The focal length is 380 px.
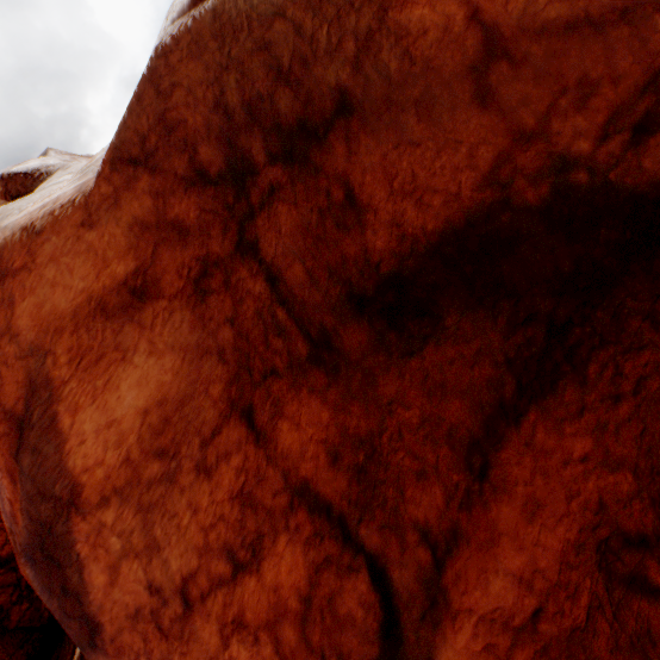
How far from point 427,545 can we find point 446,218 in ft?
5.11

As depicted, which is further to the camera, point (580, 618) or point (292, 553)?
point (292, 553)

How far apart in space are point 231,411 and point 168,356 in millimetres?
844

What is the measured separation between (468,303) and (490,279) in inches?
5.5

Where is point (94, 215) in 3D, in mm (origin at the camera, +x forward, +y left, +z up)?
(3223, 2042, 995)

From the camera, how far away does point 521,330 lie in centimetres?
171

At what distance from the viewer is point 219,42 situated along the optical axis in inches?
88.9

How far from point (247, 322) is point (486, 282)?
1563 millimetres

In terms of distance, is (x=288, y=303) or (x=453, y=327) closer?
(x=453, y=327)

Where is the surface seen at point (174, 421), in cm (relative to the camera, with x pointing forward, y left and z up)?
(303, 126, -73)

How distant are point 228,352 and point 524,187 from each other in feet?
6.98

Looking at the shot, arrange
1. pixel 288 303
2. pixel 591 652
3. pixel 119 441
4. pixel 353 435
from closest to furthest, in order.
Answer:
pixel 591 652, pixel 353 435, pixel 288 303, pixel 119 441

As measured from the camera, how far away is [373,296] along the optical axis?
2034 millimetres

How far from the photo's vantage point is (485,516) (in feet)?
5.67

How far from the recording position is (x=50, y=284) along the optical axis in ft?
11.0

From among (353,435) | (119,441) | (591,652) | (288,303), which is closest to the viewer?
(591,652)

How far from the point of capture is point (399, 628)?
1845mm

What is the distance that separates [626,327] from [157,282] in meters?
3.02

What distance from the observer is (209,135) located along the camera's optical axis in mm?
2582

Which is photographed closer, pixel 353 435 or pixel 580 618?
pixel 580 618

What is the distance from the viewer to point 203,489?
267cm

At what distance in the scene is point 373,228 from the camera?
2.01 metres

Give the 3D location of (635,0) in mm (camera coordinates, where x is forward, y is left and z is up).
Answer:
(1416, -1105, 1195)
